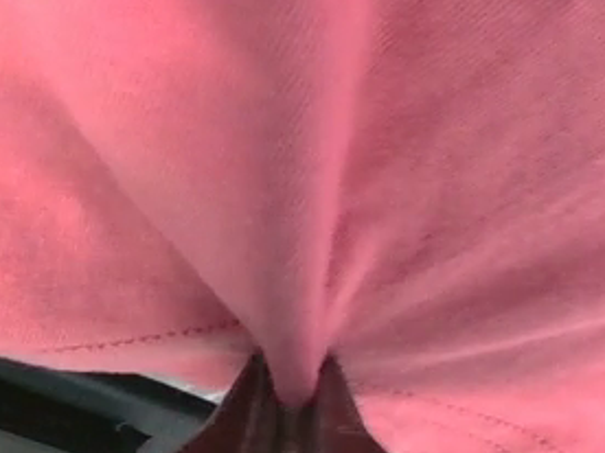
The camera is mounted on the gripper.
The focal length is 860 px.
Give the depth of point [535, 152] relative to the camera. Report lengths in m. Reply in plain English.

Point [535, 152] has a depth from the camera of 0.104 m.

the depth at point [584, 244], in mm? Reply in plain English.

Measured from the camera, point [584, 244] is 114 mm away.

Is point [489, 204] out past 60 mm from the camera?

yes

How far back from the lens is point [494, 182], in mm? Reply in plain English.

Point [494, 182] has a depth from the camera of 108 mm.

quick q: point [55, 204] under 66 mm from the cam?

no

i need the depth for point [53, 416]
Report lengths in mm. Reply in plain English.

In camera coordinates, point [53, 416] has a depth of 163 mm.

